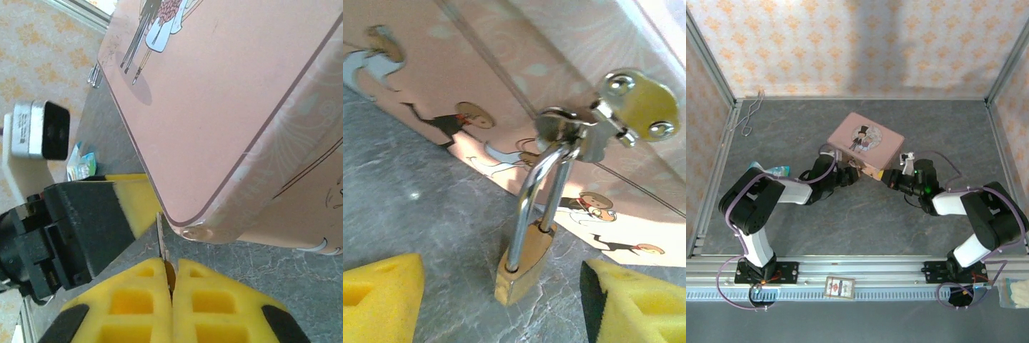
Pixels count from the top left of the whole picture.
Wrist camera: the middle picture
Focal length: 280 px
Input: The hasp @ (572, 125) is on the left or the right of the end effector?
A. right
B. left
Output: A.
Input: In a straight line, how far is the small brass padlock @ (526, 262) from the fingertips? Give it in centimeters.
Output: 1.3 centimeters
